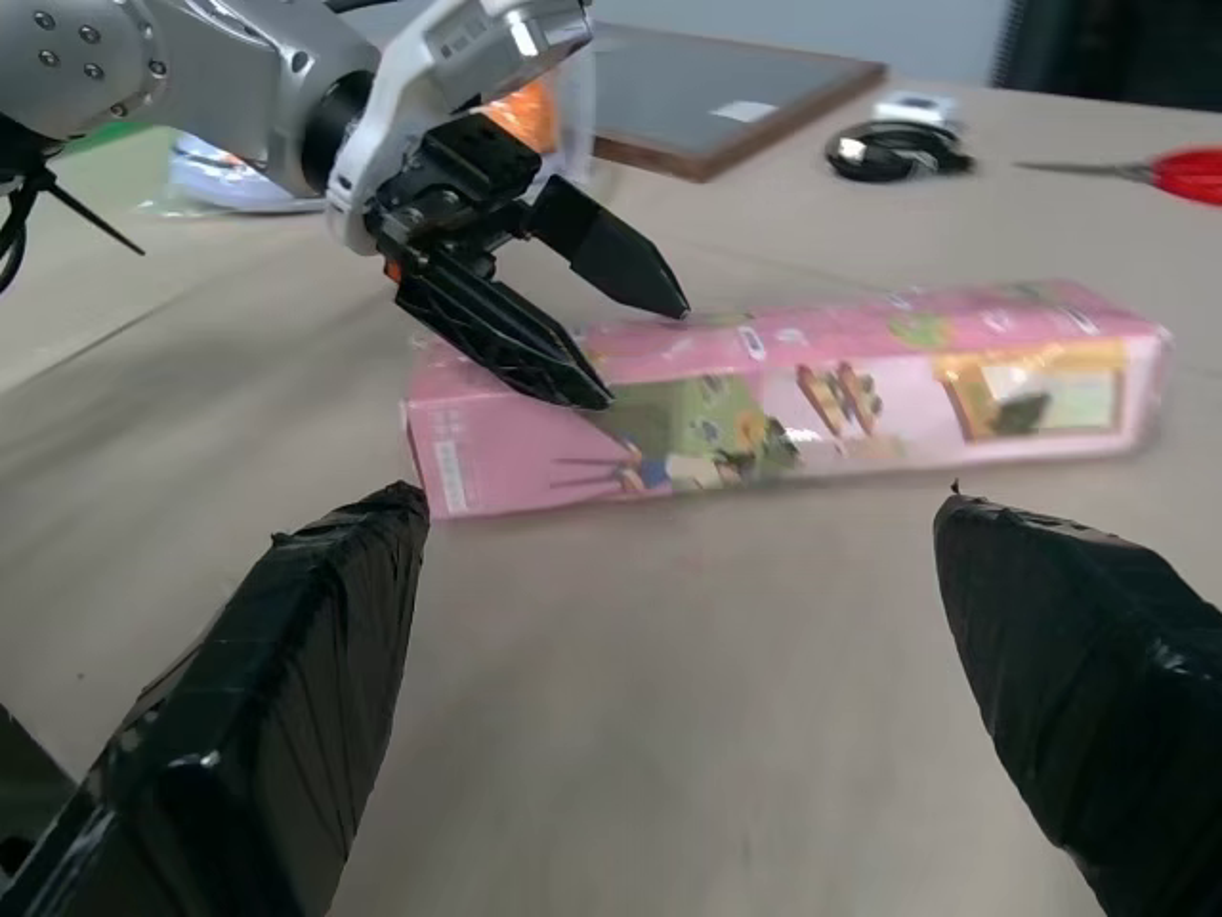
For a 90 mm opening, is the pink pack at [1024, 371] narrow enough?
Yes
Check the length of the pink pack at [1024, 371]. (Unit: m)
Approximately 0.260 m
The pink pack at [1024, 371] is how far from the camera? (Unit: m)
Approximately 0.256 m
